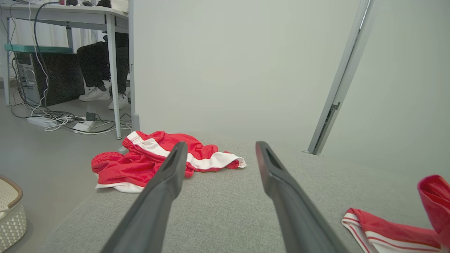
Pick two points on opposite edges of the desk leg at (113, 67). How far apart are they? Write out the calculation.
True span ≈ 77.0 cm
Edges: (110, 15), (118, 139)
Span in pixels = √((118 - 110)² + (139 - 15)²) = 124 px
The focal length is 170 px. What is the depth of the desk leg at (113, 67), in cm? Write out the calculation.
Distance = focal length × true span / span in pixels = 170 × 77.0 / 124 = 105.6 cm
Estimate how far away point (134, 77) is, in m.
0.909
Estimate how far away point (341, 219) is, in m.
0.281
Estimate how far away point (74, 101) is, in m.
1.848
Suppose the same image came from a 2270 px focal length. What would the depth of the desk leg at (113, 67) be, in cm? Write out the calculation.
Distance = focal length × true span / span in pixels = 2270 × 77.0 / 124 = 1409.6 cm
